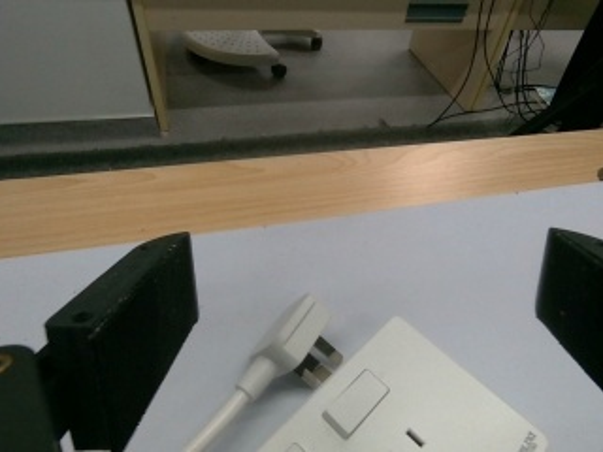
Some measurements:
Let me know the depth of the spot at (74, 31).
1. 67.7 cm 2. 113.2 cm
2
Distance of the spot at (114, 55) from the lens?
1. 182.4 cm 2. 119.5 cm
2
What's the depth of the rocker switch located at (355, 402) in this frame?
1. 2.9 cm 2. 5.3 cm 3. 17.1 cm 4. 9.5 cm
3
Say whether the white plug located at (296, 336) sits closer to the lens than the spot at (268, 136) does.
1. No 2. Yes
2
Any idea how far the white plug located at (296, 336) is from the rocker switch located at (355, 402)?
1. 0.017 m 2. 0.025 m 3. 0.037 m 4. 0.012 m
3
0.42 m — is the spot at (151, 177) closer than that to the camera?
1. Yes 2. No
1
